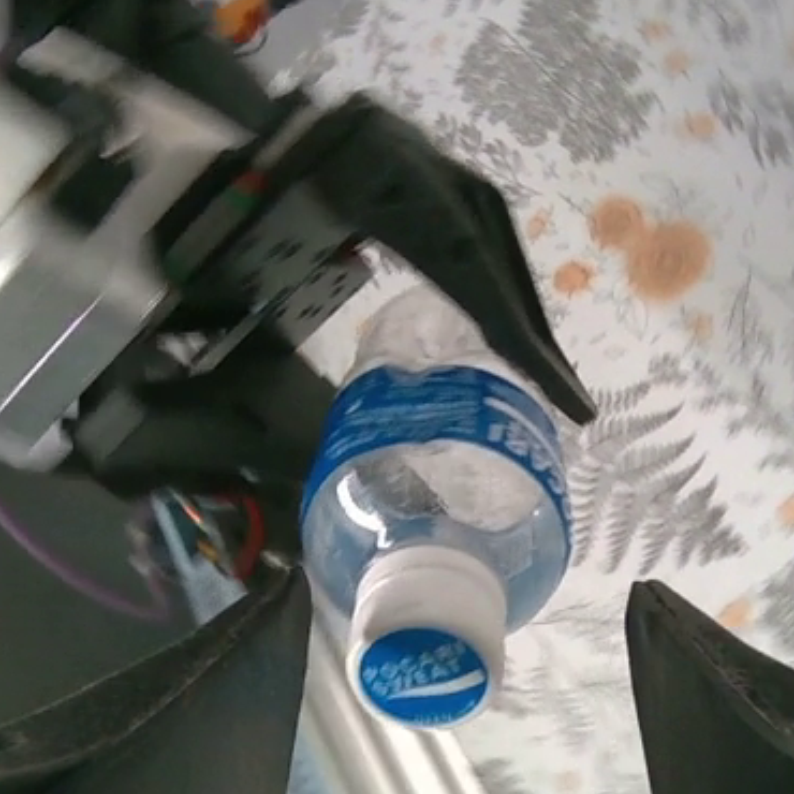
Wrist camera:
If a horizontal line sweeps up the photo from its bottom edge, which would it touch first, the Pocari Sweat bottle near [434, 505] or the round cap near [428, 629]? The round cap
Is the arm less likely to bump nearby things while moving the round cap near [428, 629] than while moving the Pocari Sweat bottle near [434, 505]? Yes
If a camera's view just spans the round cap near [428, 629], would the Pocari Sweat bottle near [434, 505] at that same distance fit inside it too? No
